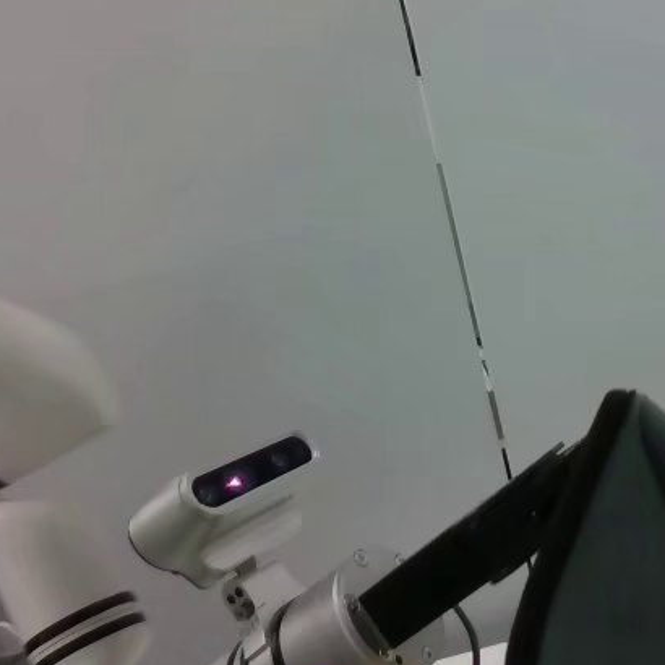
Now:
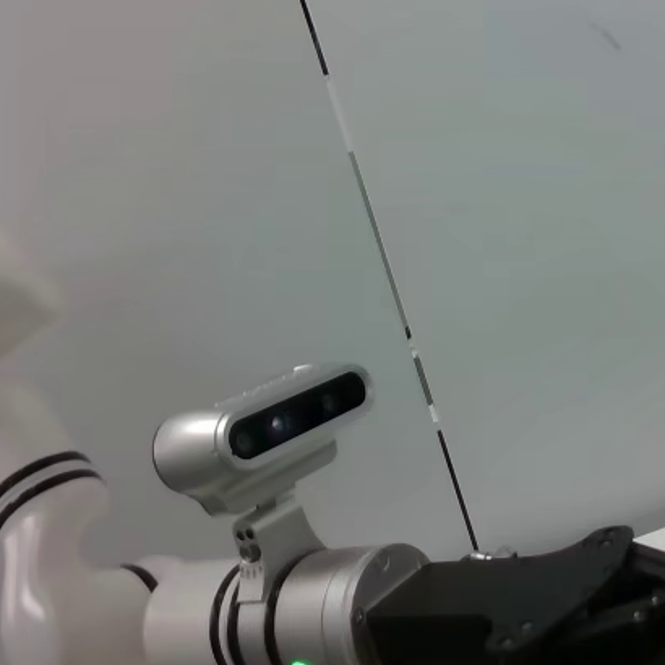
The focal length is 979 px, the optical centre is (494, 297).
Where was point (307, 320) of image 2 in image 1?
[387, 345]
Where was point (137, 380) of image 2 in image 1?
[218, 391]
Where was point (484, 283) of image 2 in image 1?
[564, 322]
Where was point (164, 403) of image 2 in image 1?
[243, 416]
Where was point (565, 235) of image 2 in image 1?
[649, 281]
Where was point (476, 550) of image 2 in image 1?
hidden
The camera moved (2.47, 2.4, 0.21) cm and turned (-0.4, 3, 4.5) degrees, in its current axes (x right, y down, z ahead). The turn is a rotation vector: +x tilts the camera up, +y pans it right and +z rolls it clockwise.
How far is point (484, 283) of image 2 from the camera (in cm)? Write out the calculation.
Match in image 1: (564, 322)
Lens distortion: small
Corrected for the turn = (564, 322) rotated by (0.4, -3, -4.5) degrees = (514, 312)
Shift in x = 514 − 484 = 30 px
Pixels from centre = 514 − 494 = 20 px
Depth = (focal length × move right − pixels from centre × move ahead) / shift = (979 × 2.47 − 20 × 0.21) / 30 = (2418.13 − 4.2) / 30 = 2413.93 / 30 = 80.5 cm
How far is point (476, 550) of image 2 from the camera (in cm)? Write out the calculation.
Match in image 1: hidden, so can't triangulate
Estimated depth ≈ 84.3 cm
